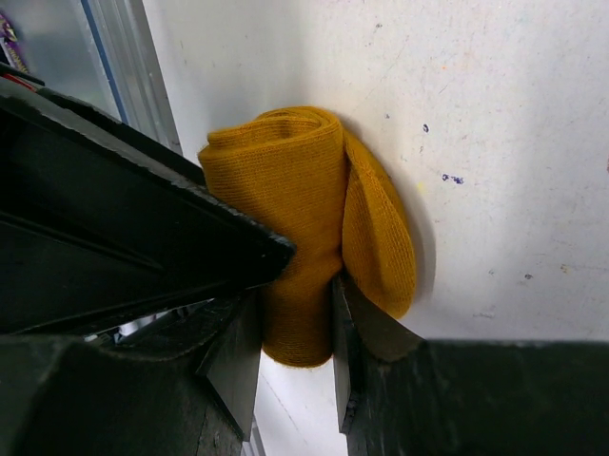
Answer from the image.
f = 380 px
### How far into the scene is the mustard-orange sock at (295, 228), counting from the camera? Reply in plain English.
Approximately 0.116 m.

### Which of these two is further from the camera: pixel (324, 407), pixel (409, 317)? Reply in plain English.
Farther: pixel (324, 407)

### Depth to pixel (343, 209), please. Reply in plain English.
That's 0.125 m.

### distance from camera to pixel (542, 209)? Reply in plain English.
0.090 m, roughly.

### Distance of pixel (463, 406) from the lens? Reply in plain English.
Around 0.030 m.

